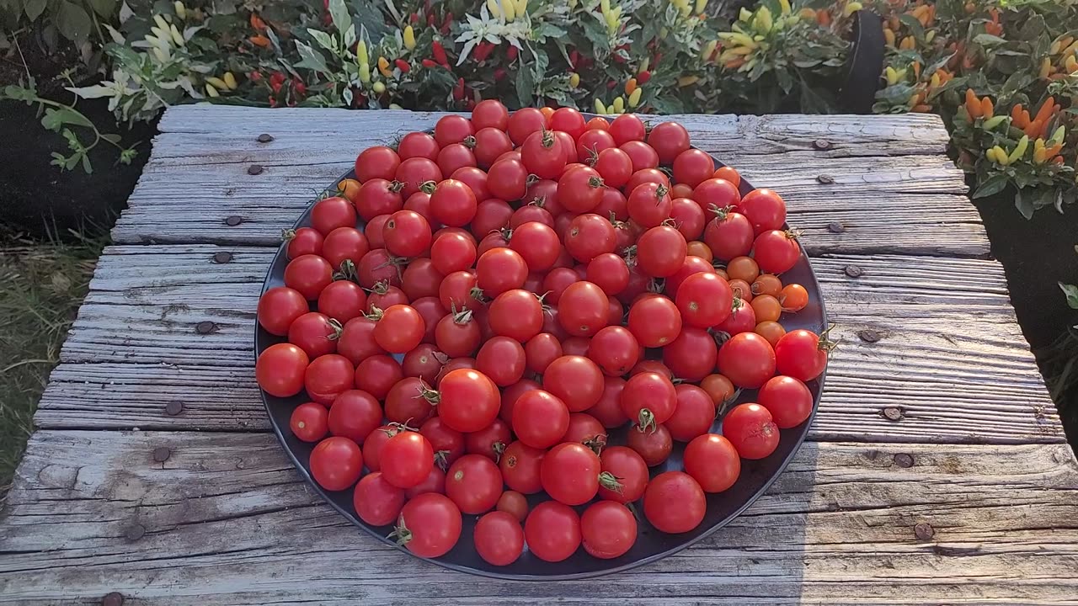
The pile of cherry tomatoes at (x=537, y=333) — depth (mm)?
about 519 mm
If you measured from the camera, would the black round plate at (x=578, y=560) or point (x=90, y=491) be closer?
the black round plate at (x=578, y=560)
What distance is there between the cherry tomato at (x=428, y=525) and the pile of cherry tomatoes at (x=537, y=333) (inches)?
about 4.8 in
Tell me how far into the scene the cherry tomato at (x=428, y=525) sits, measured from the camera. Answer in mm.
about 463 mm
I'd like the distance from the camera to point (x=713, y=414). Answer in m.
about 0.506 m
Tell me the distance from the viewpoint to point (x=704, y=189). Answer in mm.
about 586 mm
